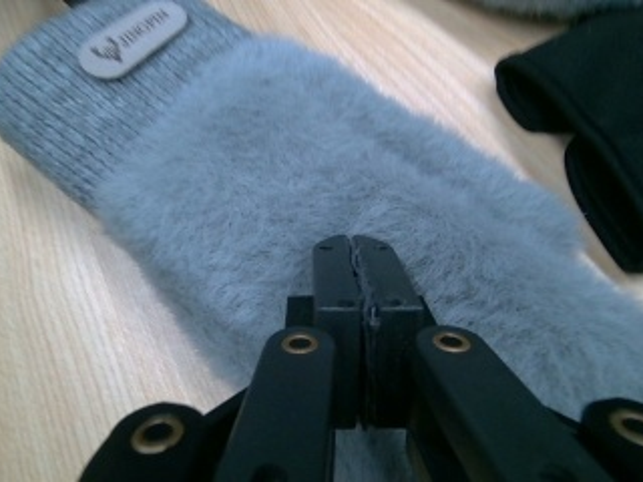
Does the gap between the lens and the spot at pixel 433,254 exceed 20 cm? no
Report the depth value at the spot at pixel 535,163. about 14.4 cm
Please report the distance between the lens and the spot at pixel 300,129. about 14.3 cm
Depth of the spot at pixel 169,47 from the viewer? about 15.0 cm
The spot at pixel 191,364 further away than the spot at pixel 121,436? yes
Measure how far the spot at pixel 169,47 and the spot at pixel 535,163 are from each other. about 13.0 cm
